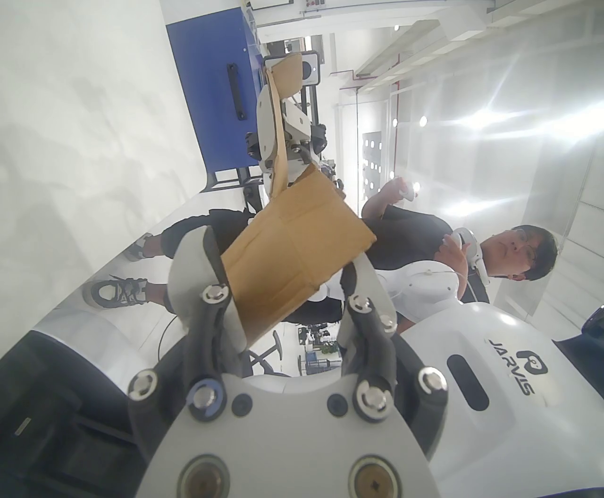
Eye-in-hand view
- From the camera's point of view, is the point at (x=103, y=319) more than 300 mm away?
(1) No
(2) Yes
- 2
- Could you estimate how far the point at (x=216, y=198) is from the camera?
(1) 1440 mm
(2) 2419 mm
(3) 857 mm
(4) 4063 mm
- 2
- hey which is further back, the point at (x=458, y=20) or the point at (x=77, y=465)
(1) the point at (x=77, y=465)
(2) the point at (x=458, y=20)
- 2
